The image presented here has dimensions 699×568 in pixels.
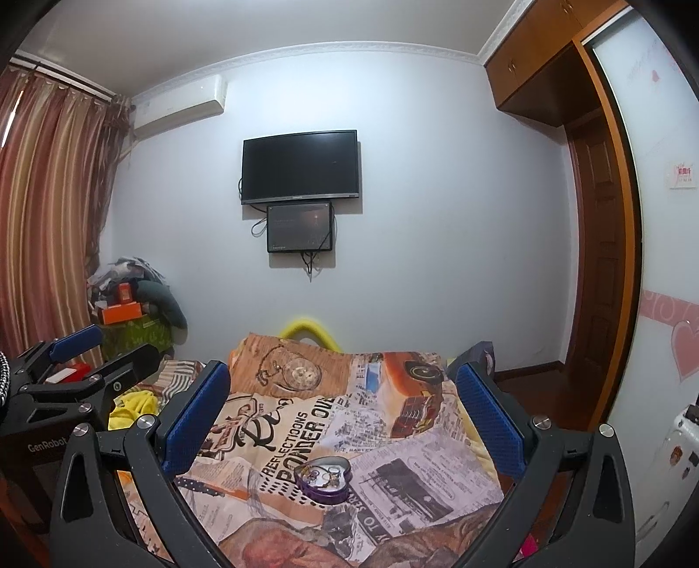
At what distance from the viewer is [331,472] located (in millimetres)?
393

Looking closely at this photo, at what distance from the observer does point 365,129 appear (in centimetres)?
149.8

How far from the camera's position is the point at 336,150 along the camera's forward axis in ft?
4.804

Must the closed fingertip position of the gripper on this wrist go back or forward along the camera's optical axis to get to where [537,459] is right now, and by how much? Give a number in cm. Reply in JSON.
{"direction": "back", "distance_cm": 8.1}

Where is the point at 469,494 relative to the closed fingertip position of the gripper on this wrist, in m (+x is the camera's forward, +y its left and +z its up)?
(0.185, -0.213, -0.308)

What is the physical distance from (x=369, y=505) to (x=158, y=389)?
3.506ft

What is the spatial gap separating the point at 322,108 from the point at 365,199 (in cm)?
70.1

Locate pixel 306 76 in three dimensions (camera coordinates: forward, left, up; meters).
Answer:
(1.444, 0.239, 1.484)

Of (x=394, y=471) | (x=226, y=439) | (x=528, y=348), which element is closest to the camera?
(x=394, y=471)

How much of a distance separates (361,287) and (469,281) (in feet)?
2.324

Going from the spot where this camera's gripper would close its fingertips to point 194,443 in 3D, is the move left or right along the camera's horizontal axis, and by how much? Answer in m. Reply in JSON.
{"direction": "left", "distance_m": 0.052}

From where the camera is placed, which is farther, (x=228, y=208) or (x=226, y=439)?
(x=228, y=208)

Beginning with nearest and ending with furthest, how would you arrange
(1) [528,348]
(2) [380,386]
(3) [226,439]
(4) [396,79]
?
(3) [226,439]
(2) [380,386]
(4) [396,79]
(1) [528,348]

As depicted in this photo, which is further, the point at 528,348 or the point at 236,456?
the point at 528,348

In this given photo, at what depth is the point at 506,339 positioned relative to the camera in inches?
65.41

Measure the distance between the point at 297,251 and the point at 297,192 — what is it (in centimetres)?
35.9

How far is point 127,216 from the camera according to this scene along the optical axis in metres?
1.633

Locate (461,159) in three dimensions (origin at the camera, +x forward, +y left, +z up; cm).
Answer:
(149.6, -78.8, 84.5)

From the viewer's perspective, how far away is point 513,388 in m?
1.592

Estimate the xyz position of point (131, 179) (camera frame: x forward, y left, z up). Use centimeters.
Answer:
(159.1, 173.6, 90.5)

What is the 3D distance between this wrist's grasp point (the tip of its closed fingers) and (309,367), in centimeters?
78.3

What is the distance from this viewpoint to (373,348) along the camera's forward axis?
1.697 metres

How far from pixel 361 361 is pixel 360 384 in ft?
0.558

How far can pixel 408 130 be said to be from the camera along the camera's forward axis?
148.6 cm

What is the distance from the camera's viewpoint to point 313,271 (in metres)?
1.644

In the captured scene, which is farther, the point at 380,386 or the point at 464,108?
the point at 464,108

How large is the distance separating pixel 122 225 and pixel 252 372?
74.51 inches
